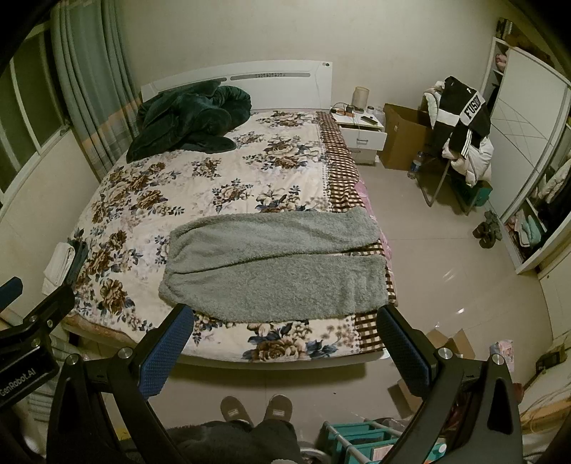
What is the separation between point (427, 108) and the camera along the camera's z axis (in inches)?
60.87

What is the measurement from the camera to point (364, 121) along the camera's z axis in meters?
1.697

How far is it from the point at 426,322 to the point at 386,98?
208.5 centimetres

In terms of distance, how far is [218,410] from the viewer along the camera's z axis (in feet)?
3.003

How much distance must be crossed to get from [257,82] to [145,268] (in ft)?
5.850

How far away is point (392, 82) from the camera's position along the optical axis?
1.586 metres

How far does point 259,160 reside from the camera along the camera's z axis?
1239 mm

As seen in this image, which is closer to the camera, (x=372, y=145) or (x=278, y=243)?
(x=278, y=243)

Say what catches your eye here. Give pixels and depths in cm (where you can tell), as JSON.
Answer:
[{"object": "nightstand", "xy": [360, 129], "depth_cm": 169.0}, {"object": "clothes-laden chair", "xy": [460, 132], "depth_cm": 118.1}, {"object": "teal rack", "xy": [360, 439]}]

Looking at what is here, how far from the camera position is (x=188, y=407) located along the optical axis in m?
0.903

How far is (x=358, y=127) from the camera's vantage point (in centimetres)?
168.9

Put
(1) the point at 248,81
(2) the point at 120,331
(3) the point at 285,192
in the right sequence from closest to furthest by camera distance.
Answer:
(2) the point at 120,331 → (3) the point at 285,192 → (1) the point at 248,81

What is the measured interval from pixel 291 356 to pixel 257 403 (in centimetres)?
54.6

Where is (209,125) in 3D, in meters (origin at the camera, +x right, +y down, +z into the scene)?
(-0.510, -0.793, 1.267)

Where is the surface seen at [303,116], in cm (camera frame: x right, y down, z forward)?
(14.7, -107.4, 164.3)

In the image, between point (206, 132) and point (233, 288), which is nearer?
point (233, 288)

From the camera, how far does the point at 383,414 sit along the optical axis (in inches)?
34.42

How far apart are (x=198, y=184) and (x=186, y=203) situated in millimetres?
148
